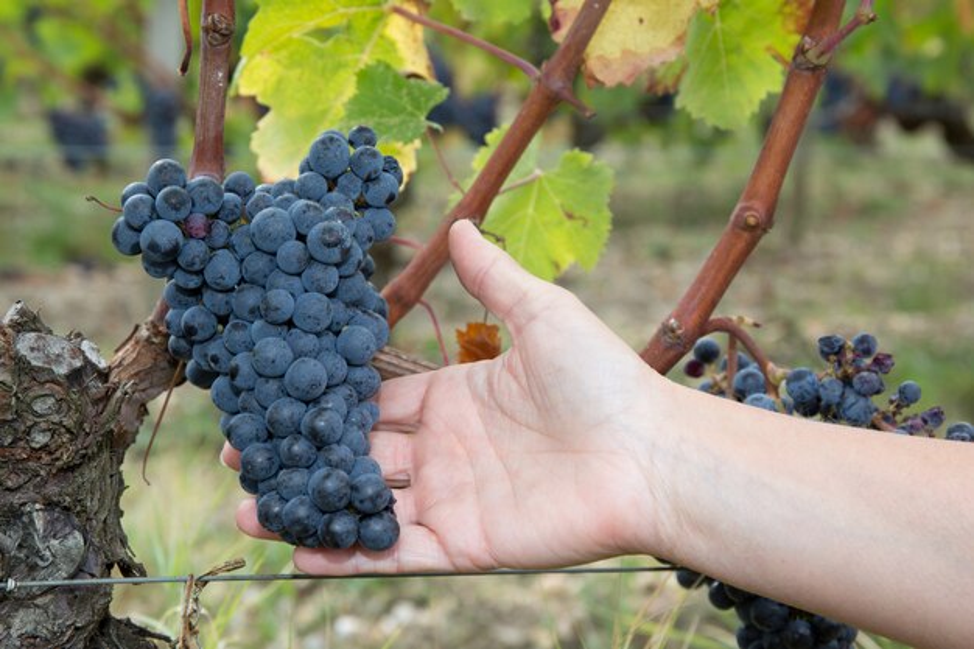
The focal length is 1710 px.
closer one (the point at (542,361), the grape leaf at (556,215)) = The point at (542,361).
the bunch of grapes at (283,326) range from camera = 57 centimeters.
point-to-point distance the bunch of grapes at (283,326)–the grape leaf at (556,215) = 19 centimeters.
the point at (559,508) camera range = 58 centimeters.
